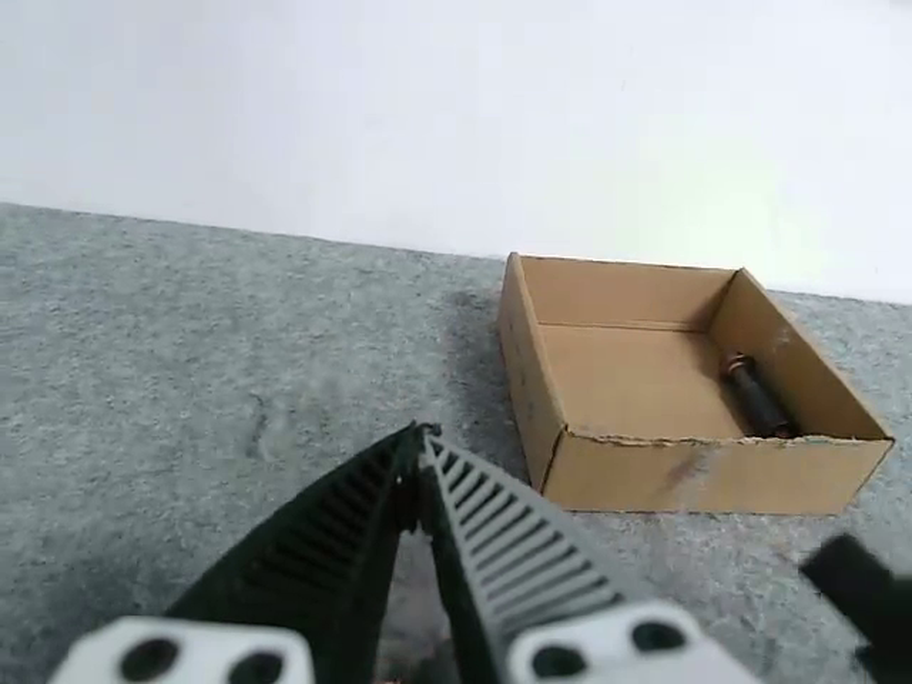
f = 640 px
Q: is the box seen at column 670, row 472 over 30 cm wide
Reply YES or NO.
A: NO.
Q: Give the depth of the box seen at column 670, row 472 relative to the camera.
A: Approx. 27.3 cm.
